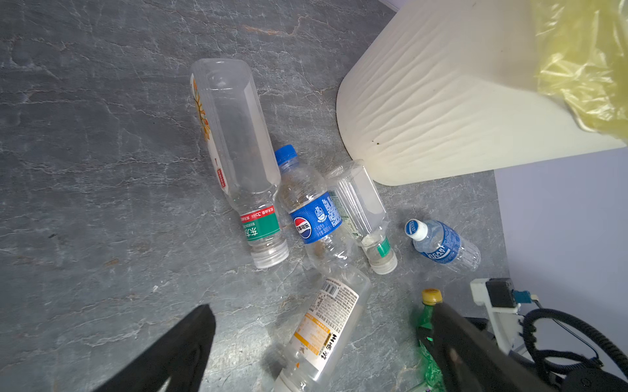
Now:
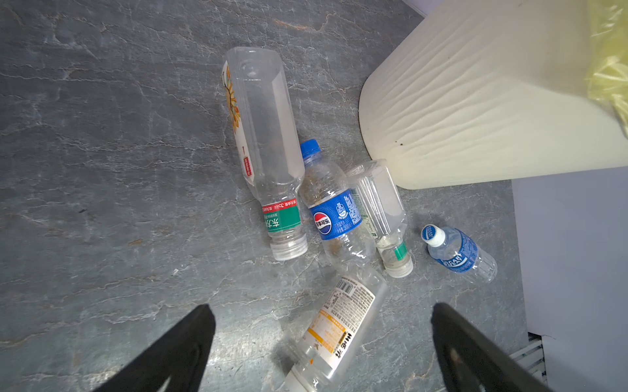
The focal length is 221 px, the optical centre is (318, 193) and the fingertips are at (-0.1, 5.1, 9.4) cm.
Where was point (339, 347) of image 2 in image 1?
[325, 349]
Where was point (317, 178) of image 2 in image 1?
[295, 183]
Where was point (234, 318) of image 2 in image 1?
[218, 328]
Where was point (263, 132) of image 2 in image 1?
[235, 142]
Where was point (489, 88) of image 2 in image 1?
[453, 86]
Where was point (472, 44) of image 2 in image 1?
[433, 44]
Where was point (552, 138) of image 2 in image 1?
[515, 131]
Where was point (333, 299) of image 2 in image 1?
[318, 301]
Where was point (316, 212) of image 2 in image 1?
[296, 217]
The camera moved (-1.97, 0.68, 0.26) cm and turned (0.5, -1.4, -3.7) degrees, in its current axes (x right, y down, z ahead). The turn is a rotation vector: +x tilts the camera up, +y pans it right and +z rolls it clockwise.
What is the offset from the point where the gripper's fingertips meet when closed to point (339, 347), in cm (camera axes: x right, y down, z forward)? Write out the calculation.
In image 1: (325, 349)
Lens distortion: small
With the camera's turn undone = (325, 349) rotated by (-0.5, 1.4, 3.7) degrees = (320, 352)
Disparity in x = 320 - 339 = -19 px
Pixels from centre = 320 - 318 = 2 px
Depth = (focal length × move right - pixels from centre × move ahead) / disparity = (221 × (-1.97) - 2 × 0.26) / (-19) = (-435.37 - 0.52) / (-19) = -435.89 / (-19) = 22.9 cm
Right of the camera ≈ 2.3 cm
Down from the camera ≈ 15.0 cm
Offset = (right, down, depth) - fingertips = (2.3, 15.0, 22.9) - (-0.1, 5.1, 9.4) = (2.4, 9.9, 13.5) cm
Between the fingers? no
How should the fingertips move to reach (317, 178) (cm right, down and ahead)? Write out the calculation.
In image 1: (295, 183)
Lens distortion: small
With the camera's turn undone = (295, 183) rotated by (-0.5, 1.4, 3.7) degrees = (301, 184)
Disparity in x = 301 - 317 = -16 px
Pixels from centre = 301 - 318 = -17 px
Depth = (focal length × move right - pixels from centre × move ahead) / disparity = (221 × (-1.97) - (-17) × 0.26) / (-16) = (-435.37 - (-4.42)) / (-16) = -430.95 / (-16) = 26.9 cm
Right of the camera ≈ 0.0 cm
Down from the camera ≈ -1.6 cm
Offset = (right, down, depth) - fingertips = (0.0, -1.6, 26.9) - (-0.1, 5.1, 9.4) = (0.1, -6.7, 17.5) cm
Between the fingers? no
